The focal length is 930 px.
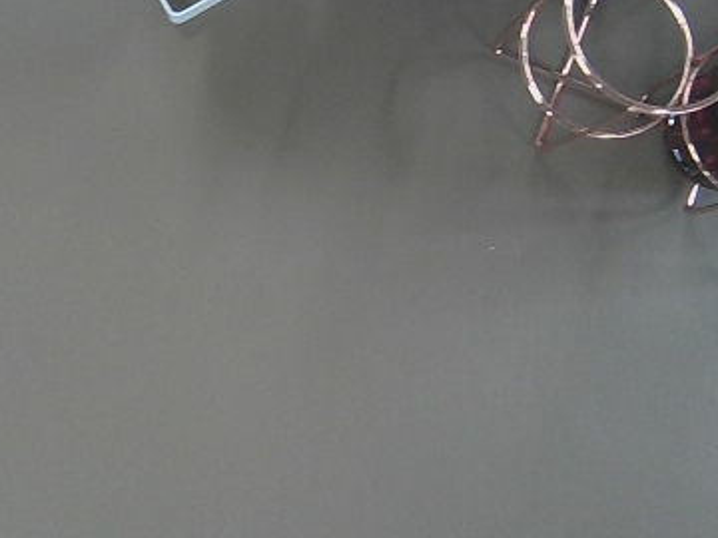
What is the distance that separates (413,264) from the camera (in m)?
0.513

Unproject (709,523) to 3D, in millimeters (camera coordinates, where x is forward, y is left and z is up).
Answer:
(524, -185, -135)

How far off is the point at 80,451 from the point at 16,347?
0.064 m

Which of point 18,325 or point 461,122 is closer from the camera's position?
point 18,325

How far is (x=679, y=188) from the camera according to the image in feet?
1.762

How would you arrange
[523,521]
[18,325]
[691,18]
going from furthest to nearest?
[691,18] → [523,521] → [18,325]

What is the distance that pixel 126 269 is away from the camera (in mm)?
490

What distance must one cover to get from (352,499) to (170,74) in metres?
0.249

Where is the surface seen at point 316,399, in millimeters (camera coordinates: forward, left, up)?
(499, 23, -70)

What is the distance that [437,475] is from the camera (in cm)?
50.5

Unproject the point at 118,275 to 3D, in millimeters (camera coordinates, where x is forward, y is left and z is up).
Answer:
(489, 129, -4)

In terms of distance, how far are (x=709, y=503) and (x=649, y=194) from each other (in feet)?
0.554

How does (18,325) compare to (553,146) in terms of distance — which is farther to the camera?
(553,146)

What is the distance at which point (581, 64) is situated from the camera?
1.691 feet

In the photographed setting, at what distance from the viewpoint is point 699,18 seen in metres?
0.547

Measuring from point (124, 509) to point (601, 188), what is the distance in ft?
1.021

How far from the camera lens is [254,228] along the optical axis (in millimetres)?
502

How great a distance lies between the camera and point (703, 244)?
1.760 feet

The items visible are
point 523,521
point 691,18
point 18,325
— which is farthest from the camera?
point 691,18

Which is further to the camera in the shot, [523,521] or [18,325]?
[523,521]

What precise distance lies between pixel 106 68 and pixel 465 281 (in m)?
0.229

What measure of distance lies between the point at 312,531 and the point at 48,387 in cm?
15.8

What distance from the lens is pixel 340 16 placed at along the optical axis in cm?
51.8
